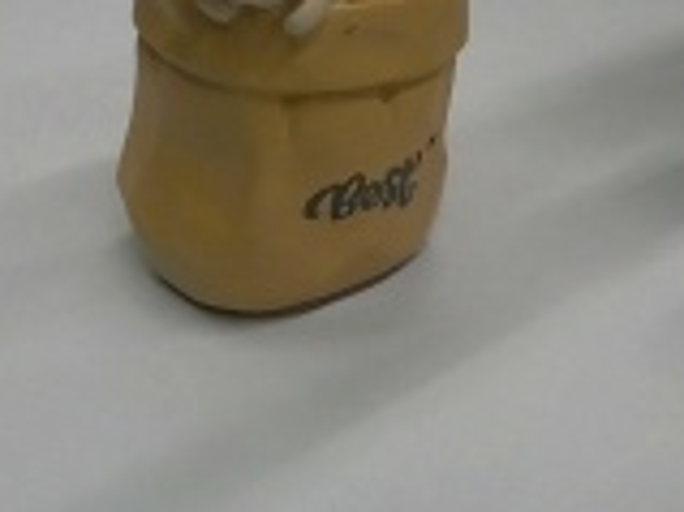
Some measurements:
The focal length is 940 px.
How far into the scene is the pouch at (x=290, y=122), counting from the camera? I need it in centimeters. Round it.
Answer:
20 centimeters
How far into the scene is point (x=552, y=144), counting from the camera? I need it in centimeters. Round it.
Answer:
32 centimeters
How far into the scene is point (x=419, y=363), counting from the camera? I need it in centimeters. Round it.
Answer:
22 centimeters
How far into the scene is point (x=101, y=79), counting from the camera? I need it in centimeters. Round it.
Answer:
34 centimeters
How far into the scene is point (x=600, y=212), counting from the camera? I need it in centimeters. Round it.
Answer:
28 centimeters
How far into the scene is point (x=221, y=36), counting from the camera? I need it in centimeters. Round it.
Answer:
19 centimeters
